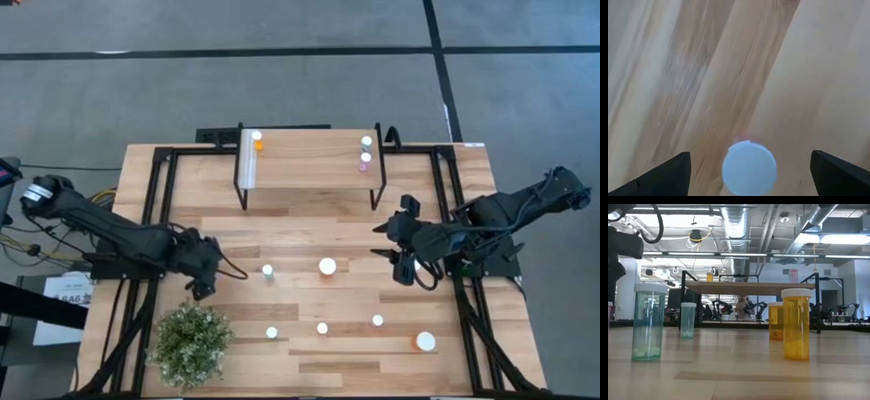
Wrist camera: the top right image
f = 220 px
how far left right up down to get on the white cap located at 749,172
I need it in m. 0.000 to the left, 0.006 down
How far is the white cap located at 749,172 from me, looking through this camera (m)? 0.111
